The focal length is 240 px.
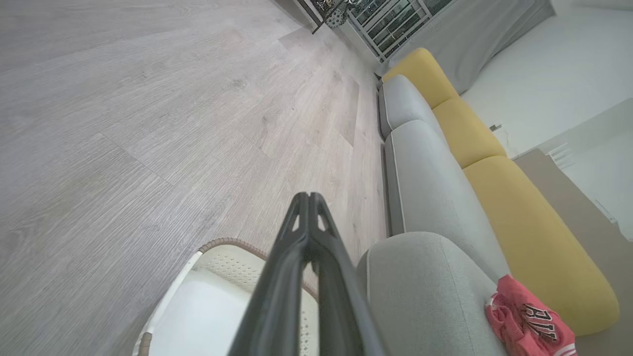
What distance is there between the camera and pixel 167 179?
55.3cm

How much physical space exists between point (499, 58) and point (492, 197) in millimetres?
2706

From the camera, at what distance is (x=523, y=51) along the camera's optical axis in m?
2.88

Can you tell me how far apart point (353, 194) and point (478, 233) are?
1.797 ft

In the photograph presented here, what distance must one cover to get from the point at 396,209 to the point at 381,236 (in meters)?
0.17

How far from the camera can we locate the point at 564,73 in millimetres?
2190

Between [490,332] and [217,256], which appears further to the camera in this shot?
[490,332]

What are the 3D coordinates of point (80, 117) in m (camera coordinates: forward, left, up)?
(0.487, 0.489, 0.108)

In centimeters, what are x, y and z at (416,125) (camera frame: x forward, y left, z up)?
(168.1, -71.1, 30.7)

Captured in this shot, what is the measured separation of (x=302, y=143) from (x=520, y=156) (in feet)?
6.52

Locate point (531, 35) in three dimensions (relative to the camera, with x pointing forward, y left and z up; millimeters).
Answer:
(2981, -2816, 1740)

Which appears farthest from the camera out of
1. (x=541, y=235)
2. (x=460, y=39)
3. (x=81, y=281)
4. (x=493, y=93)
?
(x=460, y=39)

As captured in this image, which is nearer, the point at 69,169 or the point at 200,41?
the point at 69,169

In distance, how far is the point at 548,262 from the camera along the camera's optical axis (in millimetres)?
1094

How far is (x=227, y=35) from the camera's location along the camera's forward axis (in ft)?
3.55

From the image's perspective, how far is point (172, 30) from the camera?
2.736 feet

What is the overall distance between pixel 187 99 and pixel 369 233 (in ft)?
2.86

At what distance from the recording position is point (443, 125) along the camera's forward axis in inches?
97.09

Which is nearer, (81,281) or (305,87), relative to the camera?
(81,281)

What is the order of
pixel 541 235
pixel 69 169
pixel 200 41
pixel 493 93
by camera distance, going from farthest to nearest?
pixel 493 93, pixel 541 235, pixel 200 41, pixel 69 169

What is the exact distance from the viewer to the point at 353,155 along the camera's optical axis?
4.596 feet

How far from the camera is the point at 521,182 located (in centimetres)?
150.8

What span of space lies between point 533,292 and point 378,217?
0.78 metres
